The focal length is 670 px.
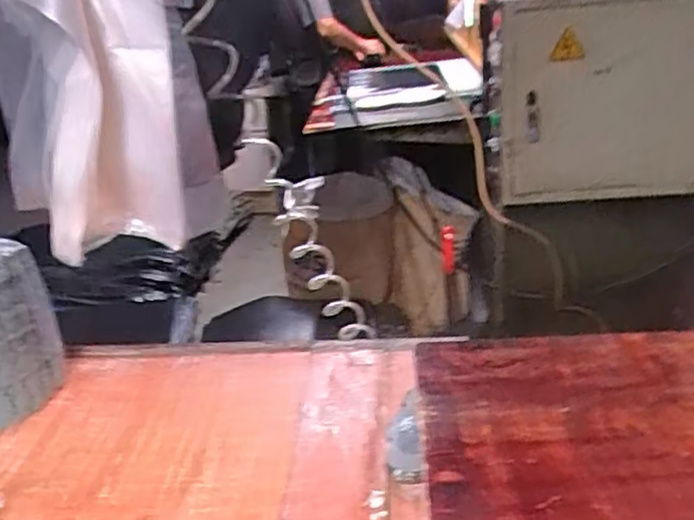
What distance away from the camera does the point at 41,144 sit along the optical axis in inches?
39.59

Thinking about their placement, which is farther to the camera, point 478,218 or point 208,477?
point 478,218

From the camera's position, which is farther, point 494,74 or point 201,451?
point 494,74

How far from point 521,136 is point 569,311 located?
74.9cm

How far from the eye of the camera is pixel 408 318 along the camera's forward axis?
100.78 inches

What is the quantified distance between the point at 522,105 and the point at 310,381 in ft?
2.686

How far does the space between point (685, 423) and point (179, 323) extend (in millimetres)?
2077

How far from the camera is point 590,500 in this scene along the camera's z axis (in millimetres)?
592

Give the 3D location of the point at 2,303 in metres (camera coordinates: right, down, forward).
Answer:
(-0.585, 0.074, 1.109)

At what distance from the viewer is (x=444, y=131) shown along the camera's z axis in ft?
6.596

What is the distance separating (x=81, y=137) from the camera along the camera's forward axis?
3.190ft

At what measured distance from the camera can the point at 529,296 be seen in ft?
7.002

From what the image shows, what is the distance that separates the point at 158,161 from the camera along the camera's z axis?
97.2cm

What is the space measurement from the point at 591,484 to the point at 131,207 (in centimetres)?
76.1

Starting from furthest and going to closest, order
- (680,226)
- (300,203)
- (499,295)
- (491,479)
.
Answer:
(300,203)
(499,295)
(680,226)
(491,479)

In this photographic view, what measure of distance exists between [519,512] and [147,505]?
585mm

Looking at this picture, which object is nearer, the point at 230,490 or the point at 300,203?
the point at 230,490

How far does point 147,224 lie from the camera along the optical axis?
3.434 feet

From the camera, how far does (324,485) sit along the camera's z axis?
94.9 centimetres

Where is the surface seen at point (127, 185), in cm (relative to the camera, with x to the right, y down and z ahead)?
(-33.8, -11.4, 101.6)

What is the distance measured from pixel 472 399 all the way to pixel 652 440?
176 mm

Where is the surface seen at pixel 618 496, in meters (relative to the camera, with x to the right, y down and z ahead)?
(0.236, 0.207, 0.594)

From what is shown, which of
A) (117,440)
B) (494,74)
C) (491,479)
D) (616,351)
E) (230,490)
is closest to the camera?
(491,479)
